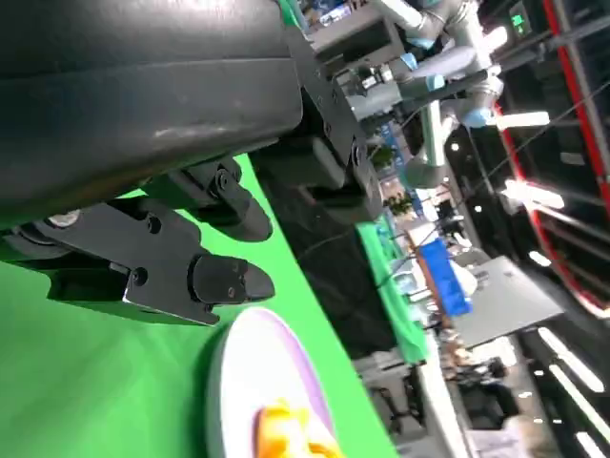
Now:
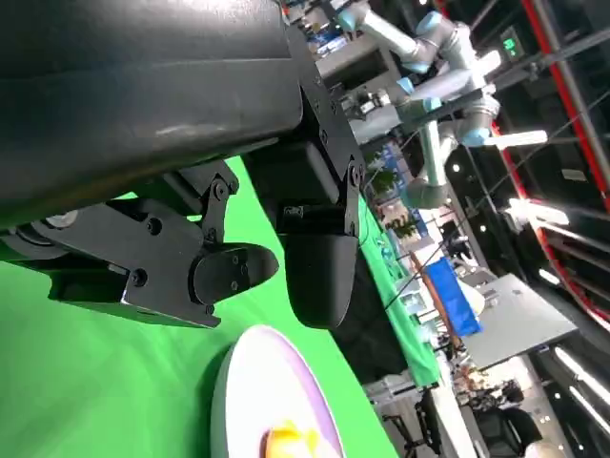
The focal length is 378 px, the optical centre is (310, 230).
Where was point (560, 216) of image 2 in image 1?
[556, 199]
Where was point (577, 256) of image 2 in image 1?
[568, 240]
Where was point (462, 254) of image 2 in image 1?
[456, 233]
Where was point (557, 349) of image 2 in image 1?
[542, 330]
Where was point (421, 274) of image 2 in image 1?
[415, 254]
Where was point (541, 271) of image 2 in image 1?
[533, 253]
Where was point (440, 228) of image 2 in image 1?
[436, 207]
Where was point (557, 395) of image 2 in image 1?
[538, 372]
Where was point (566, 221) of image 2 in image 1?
[561, 205]
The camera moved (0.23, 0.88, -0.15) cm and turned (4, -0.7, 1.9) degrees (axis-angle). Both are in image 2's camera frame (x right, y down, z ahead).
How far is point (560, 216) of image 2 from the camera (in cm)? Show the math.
Match in image 1: (556, 199)
Lens distortion: small
Corrected for the turn = (556, 199) rotated by (-4, 0.7, -1.9) degrees = (561, 217)
Parallax in x = 561 − 560 = 1 px, too small to triangulate
Depth ≈ 497.6 cm
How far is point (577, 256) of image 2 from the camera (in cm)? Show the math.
Match in image 1: (568, 240)
Lens distortion: small
Corrected for the turn = (568, 240) rotated by (-4, 0.7, -1.9) degrees = (576, 258)
Parallax in y = 258 − 256 = 2 px, too small to triangulate
Depth ≈ 490.1 cm
